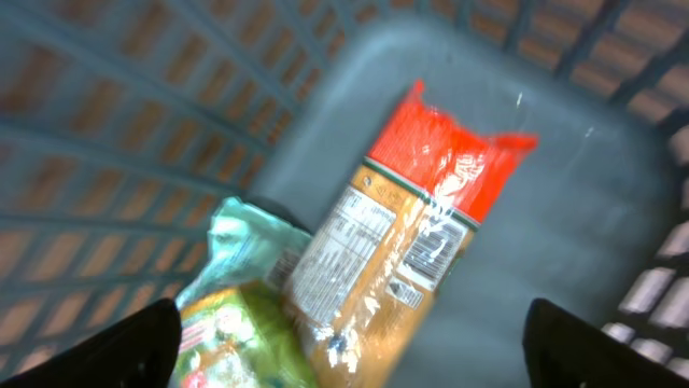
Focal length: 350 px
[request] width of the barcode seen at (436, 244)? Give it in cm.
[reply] 2.5 centimetres.
